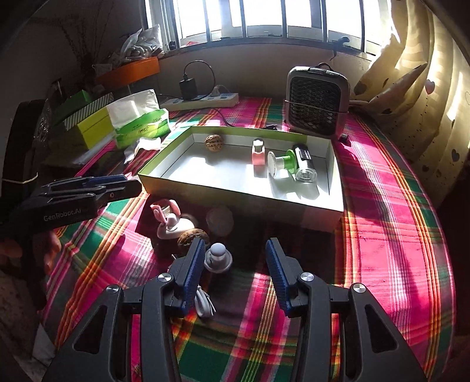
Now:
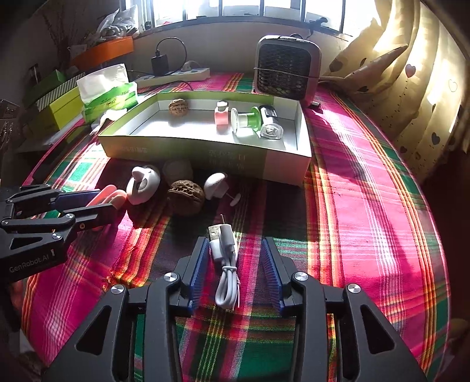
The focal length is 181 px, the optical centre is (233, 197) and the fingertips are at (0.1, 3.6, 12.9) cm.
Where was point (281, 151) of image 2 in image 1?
[318, 207]
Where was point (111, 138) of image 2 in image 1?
[151, 179]
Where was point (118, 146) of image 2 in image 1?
[158, 186]
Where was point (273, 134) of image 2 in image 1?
[307, 177]
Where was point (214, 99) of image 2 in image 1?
[249, 136]
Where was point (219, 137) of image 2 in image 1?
[257, 179]
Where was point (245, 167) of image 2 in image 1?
[282, 216]
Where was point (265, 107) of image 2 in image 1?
[299, 146]
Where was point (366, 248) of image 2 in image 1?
[382, 287]
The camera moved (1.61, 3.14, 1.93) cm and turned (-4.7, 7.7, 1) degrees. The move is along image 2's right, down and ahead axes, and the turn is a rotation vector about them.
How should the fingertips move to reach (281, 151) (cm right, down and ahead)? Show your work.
Match in image 1: (318, 207)
Lens distortion: small
Corrected for the turn = (318, 207) rotated by (4.7, -7.7, -1) degrees = (290, 191)
Shift in y = 191 − 151 = 40 px
Pixels from centre = 191 − 197 = -6 px
Depth = (focal length × move down − pixels from centre × move ahead) ÷ shift = (181 × 3.14 − (-6) × 1.93) ÷ 40 = (568.34 − (-11.58)) ÷ 40 = 579.92 ÷ 40 = 14.5 cm
Right of the camera ≈ 4.0 cm
Down from the camera ≈ -3.8 cm
Offset = (right, down, depth) − fingertips = (4.0, -3.8, 14.5) − (0.1, 3.6, 12.9) = (3.9, -7.4, 1.6) cm
Between the fingers? no
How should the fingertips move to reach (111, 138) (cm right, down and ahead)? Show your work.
Match in image 1: (151, 179)
Lens distortion: too large to triangulate
Depth by eye ≈ 16.8 cm
Right of the camera ≈ -14.3 cm
Down from the camera ≈ -6.8 cm
Offset = (right, down, depth) − fingertips = (-14.3, -6.8, 16.8) − (0.1, 3.6, 12.9) = (-14.4, -10.4, 3.9) cm
Between the fingers? no
